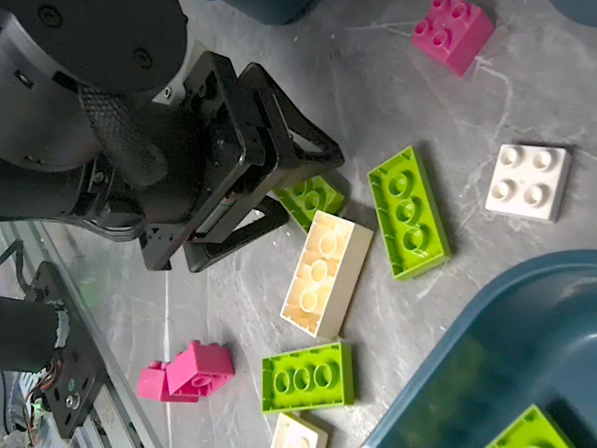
**Question:** Would the gripper, opening to 1.4 cm, be wide enough for the white lego located at (529,177)? Return a boolean.
**Answer:** false

**Question:** Which horizontal direction should the white lego located at (529,177) be moved so that it is in the centre of the image, not off to one side?
**Answer:** left

